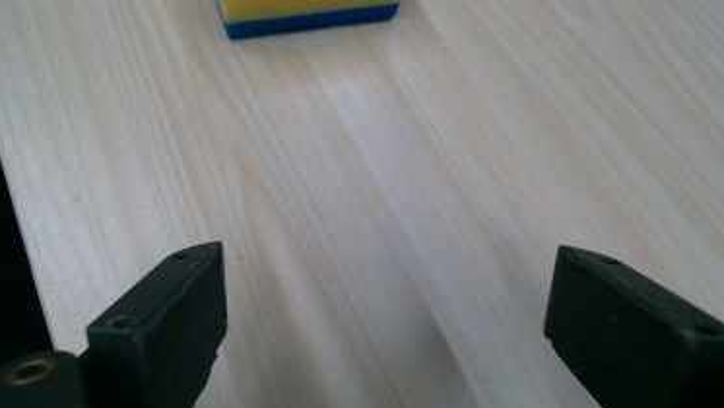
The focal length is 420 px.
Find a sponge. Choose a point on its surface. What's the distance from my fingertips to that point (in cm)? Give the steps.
Where the fingertips would meet: at (378, 257), depth ≈ 11.2 cm
Sponge: at (259, 24), depth ≈ 15.6 cm
Forward = object depth - fingertip depth = 15.6 - 11.2 = 4.4 cm
Right of the fingertips ≈ -4.1 cm
Down from the fingertips ≈ -8.4 cm
Distance = √(forward² + right² + down²) = √(4.4² + (-4.1)² + (-8.4)²) = 10.3 cm
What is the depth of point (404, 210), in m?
0.144
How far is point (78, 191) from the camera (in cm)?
13.2
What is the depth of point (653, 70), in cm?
18.5
